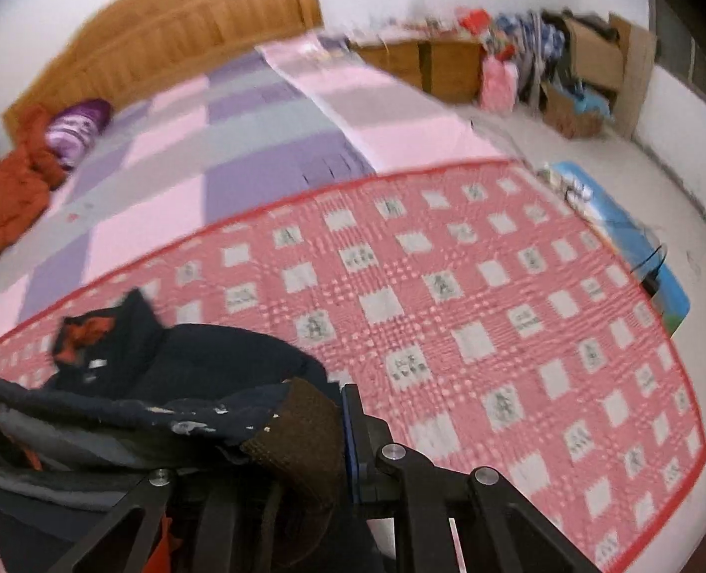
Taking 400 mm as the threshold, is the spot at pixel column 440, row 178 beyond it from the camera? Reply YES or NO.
YES
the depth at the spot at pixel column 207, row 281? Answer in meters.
about 0.409 m
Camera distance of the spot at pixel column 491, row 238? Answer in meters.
about 0.423 m
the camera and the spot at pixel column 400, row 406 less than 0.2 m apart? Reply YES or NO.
NO
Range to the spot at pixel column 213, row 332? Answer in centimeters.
about 31.9 cm
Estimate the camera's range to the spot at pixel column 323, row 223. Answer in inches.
about 17.9 in
